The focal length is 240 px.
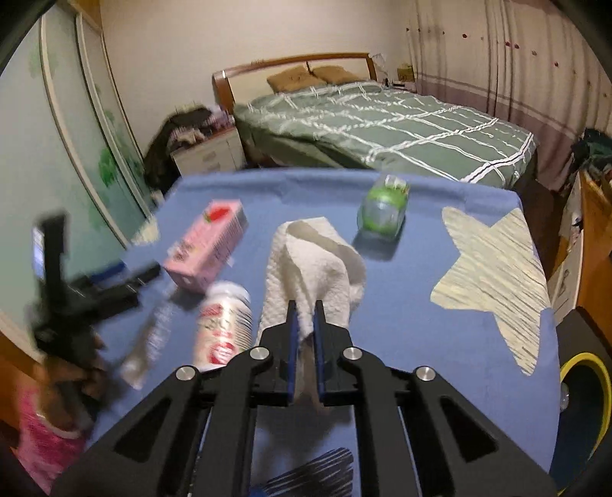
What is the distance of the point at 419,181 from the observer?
0.296 meters

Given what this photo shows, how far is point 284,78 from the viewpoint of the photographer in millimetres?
1797

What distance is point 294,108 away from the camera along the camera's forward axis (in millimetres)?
1557

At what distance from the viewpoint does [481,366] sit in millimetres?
140

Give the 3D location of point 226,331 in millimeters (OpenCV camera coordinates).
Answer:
(-57, 60, 161)

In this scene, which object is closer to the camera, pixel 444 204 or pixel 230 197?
pixel 444 204

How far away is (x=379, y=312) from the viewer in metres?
0.201

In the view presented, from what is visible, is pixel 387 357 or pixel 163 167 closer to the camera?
pixel 387 357

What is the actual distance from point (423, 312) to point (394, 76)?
140.19 inches

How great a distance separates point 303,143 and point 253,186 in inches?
33.08

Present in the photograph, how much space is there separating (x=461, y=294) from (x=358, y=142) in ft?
2.827

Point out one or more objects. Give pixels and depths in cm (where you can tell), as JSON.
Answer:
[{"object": "crumpled white paper towel", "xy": [312, 268]}, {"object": "carton", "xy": [209, 249], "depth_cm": 23.9}, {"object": "yellow-rimmed bin", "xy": [585, 398]}]

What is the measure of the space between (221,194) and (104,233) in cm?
70.0

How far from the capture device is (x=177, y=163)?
1.594 metres

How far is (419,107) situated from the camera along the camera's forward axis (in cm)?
135.7

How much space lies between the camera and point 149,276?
207mm

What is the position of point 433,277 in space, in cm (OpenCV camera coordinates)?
(13.3, 2.8, 21.4)

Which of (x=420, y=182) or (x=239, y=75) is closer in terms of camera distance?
(x=420, y=182)
